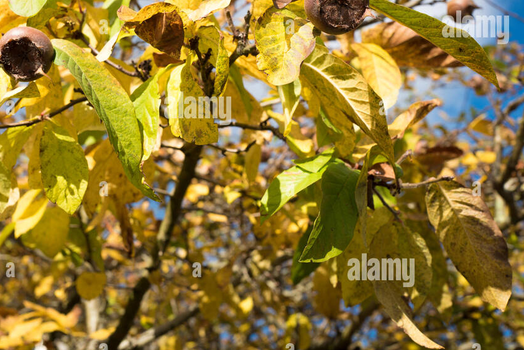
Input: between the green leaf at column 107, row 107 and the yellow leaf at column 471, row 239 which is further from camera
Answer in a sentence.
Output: As for the green leaf at column 107, row 107 and the yellow leaf at column 471, row 239, the farther away is the yellow leaf.
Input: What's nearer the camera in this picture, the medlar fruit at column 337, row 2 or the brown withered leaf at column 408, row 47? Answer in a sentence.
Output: Depth-wise, of the medlar fruit at column 337, row 2 and the brown withered leaf at column 408, row 47, the nearer is the medlar fruit.
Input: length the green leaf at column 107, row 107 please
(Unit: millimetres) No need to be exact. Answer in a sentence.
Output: Tip to tip, the green leaf at column 107, row 107 measures about 90 mm.
